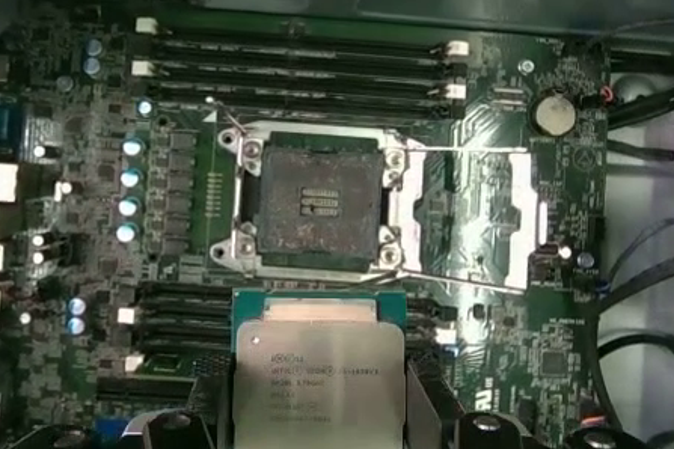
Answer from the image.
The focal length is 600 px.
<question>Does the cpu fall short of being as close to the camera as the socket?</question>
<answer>no</answer>
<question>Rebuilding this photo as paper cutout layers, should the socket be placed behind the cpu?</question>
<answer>yes</answer>
